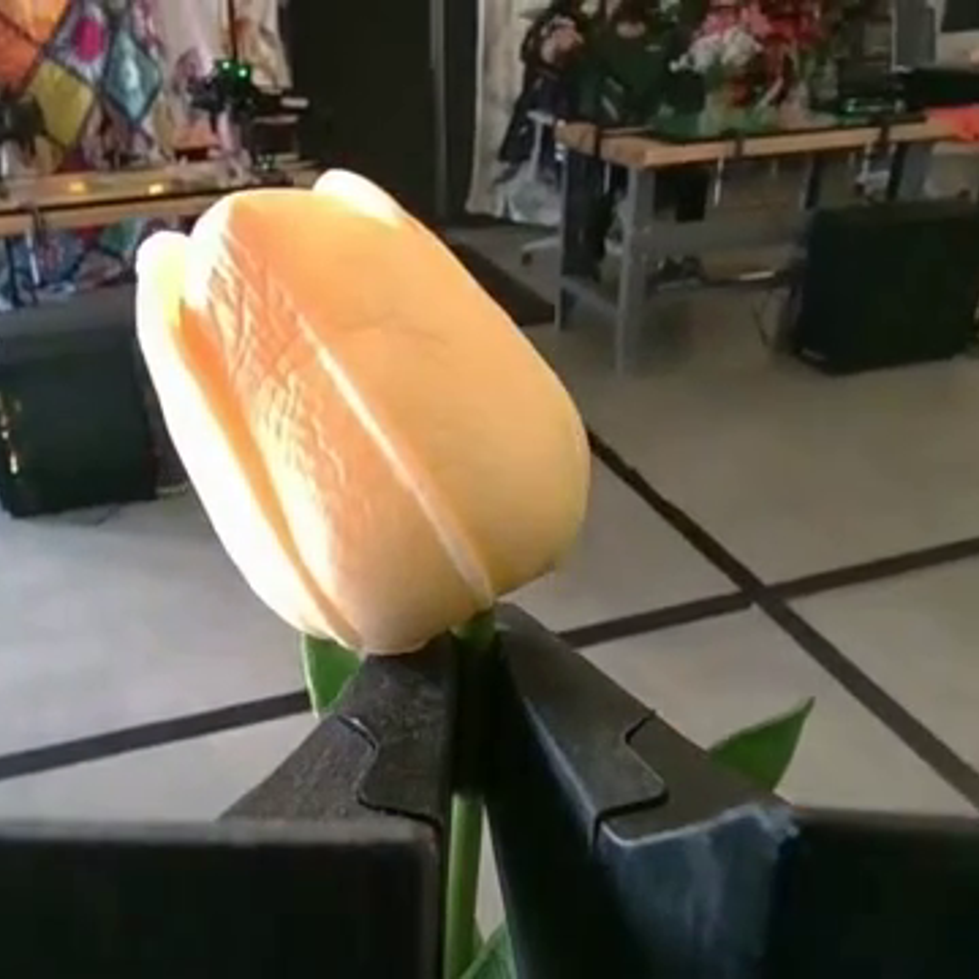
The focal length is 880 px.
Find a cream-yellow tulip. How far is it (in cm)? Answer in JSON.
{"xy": [376, 431], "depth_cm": 8.6}
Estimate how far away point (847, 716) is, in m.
1.834
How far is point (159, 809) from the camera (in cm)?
172.2
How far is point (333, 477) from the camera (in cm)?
8.9
